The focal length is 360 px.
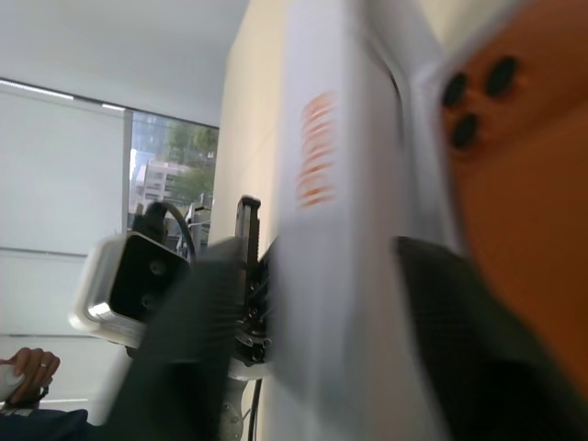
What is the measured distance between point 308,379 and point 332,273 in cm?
2.7

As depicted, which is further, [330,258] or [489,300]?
[330,258]

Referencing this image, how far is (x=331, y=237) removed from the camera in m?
0.097

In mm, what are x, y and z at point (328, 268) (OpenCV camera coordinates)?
(10, 13, 94)

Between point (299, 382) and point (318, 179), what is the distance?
0.056m

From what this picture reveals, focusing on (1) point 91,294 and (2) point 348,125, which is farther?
(1) point 91,294

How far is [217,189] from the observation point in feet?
2.476

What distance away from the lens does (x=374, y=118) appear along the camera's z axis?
0.375 ft

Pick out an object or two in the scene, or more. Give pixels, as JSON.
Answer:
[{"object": "phone", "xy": [524, 184]}]

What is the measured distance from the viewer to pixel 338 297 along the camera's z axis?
0.288 feet

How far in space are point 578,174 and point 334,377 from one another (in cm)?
10.3

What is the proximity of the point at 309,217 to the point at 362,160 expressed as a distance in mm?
22

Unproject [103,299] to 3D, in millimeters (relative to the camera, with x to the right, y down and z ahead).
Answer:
(-81, 34, 156)

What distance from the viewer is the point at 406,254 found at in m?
0.090

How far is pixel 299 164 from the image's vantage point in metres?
0.117

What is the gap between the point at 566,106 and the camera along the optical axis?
12.0 centimetres

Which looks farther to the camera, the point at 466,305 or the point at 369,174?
the point at 369,174

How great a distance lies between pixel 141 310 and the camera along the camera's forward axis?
0.549 feet
